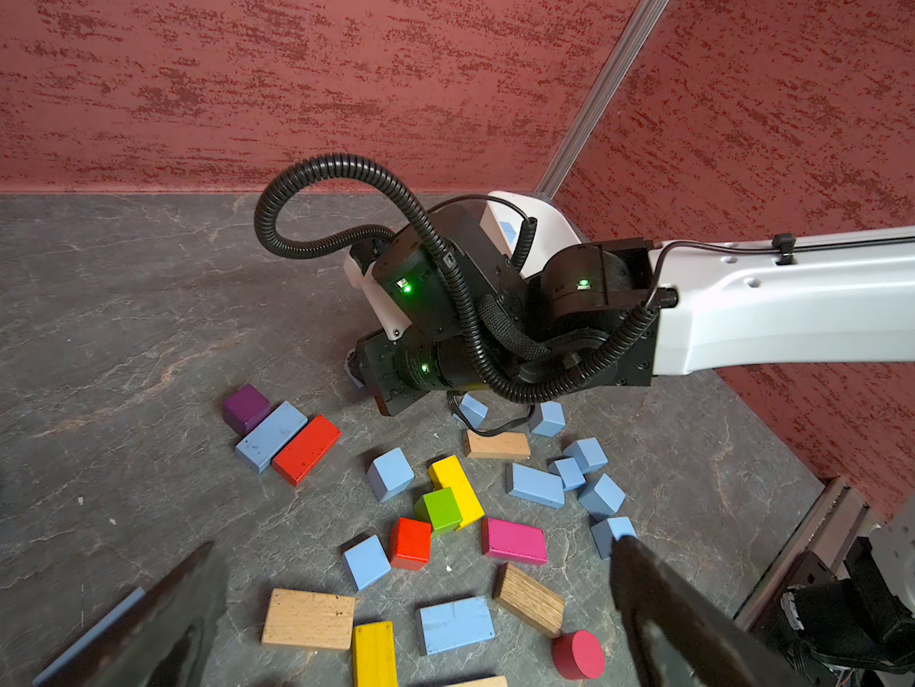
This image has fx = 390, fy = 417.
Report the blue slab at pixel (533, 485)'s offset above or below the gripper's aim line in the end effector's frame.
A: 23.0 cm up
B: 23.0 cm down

B

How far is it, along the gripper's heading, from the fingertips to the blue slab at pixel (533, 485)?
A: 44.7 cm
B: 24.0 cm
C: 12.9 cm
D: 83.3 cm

B

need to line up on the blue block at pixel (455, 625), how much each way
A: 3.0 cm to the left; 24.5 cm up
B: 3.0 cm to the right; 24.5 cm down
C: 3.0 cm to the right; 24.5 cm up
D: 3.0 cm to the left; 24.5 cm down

B

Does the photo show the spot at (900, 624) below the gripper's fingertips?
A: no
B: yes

B

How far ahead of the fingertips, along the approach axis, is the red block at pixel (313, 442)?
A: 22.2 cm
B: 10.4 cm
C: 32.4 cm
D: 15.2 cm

A

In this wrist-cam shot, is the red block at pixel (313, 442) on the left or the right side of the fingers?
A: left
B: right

A

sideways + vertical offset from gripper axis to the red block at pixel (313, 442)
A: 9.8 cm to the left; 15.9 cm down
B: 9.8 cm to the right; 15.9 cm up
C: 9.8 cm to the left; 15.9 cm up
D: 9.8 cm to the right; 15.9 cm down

A

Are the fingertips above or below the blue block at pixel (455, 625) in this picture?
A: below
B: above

B

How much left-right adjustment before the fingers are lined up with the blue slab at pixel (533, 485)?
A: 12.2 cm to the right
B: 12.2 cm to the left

A

